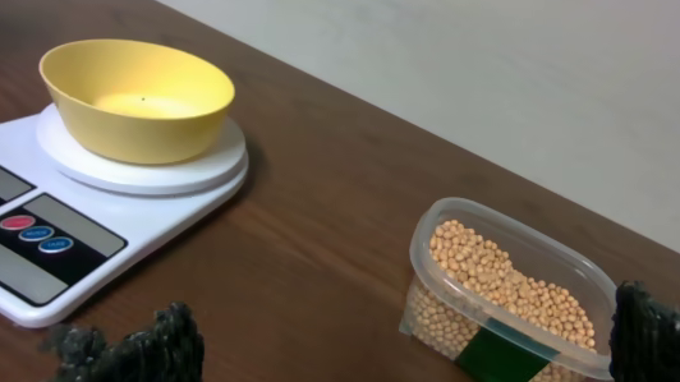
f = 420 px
- If a crop mistakenly cut the part of the white digital scale at (x=87, y=211) out of the photo, which half was kept, left or right?
- right
- If the image were flipped top to bottom before planning, on which side, right or left, would the white digital scale at (x=87, y=211) appear?
- left
